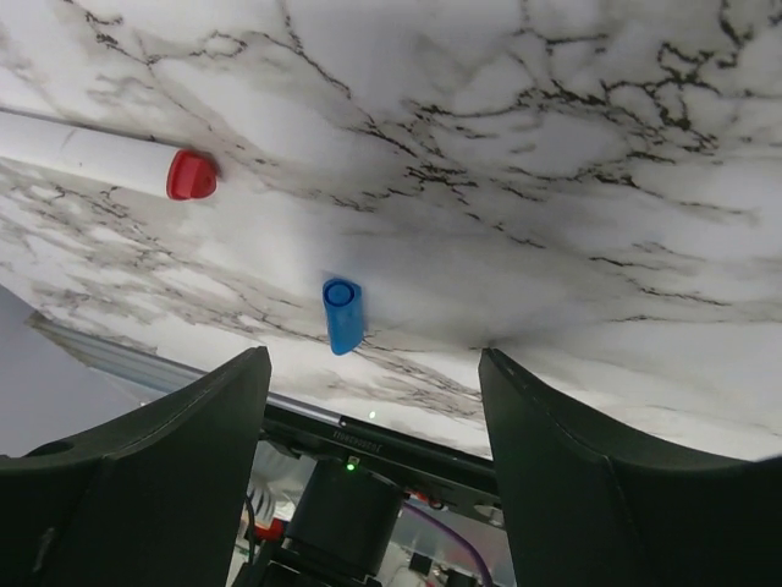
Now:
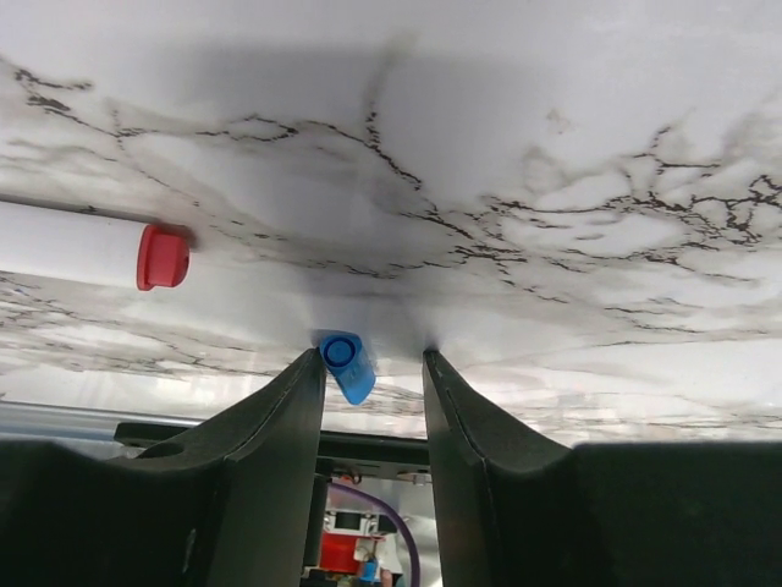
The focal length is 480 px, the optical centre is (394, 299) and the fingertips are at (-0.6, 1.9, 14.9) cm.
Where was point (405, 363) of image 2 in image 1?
[425, 332]
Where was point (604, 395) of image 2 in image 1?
[659, 411]
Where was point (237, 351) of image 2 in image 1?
[288, 306]
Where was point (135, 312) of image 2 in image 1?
[207, 253]
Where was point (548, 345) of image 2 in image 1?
[555, 316]
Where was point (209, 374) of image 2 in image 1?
[277, 336]
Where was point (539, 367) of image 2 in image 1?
[562, 353]
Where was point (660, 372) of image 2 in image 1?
[707, 373]
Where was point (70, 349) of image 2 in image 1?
[180, 296]
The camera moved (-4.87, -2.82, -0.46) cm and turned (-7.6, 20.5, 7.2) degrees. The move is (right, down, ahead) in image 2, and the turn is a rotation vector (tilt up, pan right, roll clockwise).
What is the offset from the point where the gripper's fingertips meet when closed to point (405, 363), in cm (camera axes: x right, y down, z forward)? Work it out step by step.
Match in image 1: (425, 332)
Lens distortion: small
Corrected for the turn = (425, 332) rotated by (7.6, -20.5, -7.2) degrees = (249, 275)
Disparity in x = 249 - 405 = -156 px
Pixels from centre = 249 - 394 = -145 px
Depth = (focal length · move right - pixels from centre · move ahead) / disparity = (480 · (-4.87) - (-145) · (-0.46)) / (-156) = (-2337.6 - 66.7) / (-156) = -2404.3 / (-156) = 15.4 cm
Right of the camera = (x - centre x) · depth / focal length = (405 - 394) · 15.4 / 480 = 0.4 cm
Down from the camera = (y - centre y) · depth / focal length = (363 - 299) · 15.4 / 480 = 2.1 cm
Offset = (right, down, depth) - fingertips = (0.4, 2.1, 15.4) - (-0.6, 1.9, 14.9) = (1.0, 0.2, 0.5) cm
Would closing now pinch that exact spot? yes
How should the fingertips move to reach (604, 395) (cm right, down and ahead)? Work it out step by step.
Match in image 1: (659, 411)
Lens distortion: small
Corrected for the turn = (659, 411) rotated by (7.6, -20.5, -7.2) degrees = (469, 317)
Disparity in x = 469 - 604 = -135 px
Pixels from centre = 469 - 394 = 75 px
Depth = (focal length · move right - pixels from centre · move ahead) / disparity = (480 · (-4.87) - 75 · (-0.46)) / (-135) = (-2337.6 - (-34.5)) / (-135) = -2303.1 / (-135) = 17.1 cm
Right of the camera = (x - centre x) · depth / focal length = (604 - 394) · 17.1 / 480 = 7.5 cm
Down from the camera = (y - centre y) · depth / focal length = (395 - 299) · 17.1 / 480 = 3.4 cm
Offset = (right, down, depth) - fingertips = (7.5, 3.4, 17.1) - (-0.6, 1.9, 14.9) = (8.1, 1.5, 2.2) cm
Would closing now pinch that exact spot? no
